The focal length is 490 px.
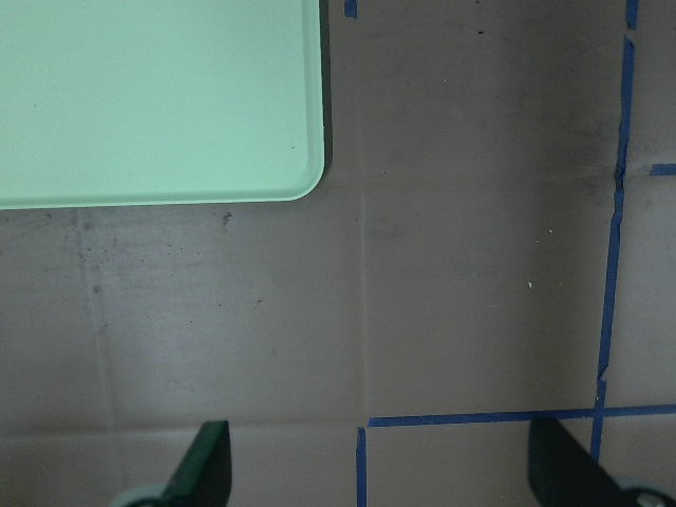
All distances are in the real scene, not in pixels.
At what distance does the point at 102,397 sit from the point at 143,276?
0.131 m

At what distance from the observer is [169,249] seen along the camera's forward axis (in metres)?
0.442

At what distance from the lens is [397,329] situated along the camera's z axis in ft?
1.522

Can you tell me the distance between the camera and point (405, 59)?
0.414 metres

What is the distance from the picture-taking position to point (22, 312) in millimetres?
450

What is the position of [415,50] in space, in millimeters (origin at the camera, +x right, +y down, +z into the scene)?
(60, -169, 413)

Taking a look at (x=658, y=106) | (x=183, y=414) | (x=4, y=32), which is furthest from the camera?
(x=183, y=414)

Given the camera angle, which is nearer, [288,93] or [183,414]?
[288,93]

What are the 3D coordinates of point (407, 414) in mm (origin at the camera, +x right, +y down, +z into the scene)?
(62, 163, 483)

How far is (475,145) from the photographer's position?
0.431m

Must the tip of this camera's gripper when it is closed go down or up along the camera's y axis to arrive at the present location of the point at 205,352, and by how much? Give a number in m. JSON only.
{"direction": "down", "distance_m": 0.037}

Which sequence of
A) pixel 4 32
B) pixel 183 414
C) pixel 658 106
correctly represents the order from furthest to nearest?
pixel 183 414 → pixel 658 106 → pixel 4 32

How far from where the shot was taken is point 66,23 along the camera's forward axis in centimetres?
39.8

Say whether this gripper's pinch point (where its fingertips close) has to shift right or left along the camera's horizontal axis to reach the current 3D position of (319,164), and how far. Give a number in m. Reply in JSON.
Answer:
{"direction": "left", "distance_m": 0.033}

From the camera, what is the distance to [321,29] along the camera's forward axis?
15.94 inches

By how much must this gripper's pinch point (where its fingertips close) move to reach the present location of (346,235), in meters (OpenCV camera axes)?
(-0.009, -0.074, 0.284)

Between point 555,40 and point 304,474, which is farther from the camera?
point 304,474

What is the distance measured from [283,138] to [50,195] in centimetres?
21.1

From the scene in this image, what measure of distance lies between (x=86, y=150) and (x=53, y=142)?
0.028 m

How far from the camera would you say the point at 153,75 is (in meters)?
0.409

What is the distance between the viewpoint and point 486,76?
41.9 centimetres

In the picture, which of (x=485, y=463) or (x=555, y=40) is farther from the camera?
(x=485, y=463)

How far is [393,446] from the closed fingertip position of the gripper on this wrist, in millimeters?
359

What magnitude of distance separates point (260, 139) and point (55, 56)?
7.11 inches

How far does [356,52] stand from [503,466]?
1.396 feet

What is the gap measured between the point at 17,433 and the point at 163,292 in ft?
0.692

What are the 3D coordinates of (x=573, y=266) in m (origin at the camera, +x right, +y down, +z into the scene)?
(0.214, 0.016, 0.456)
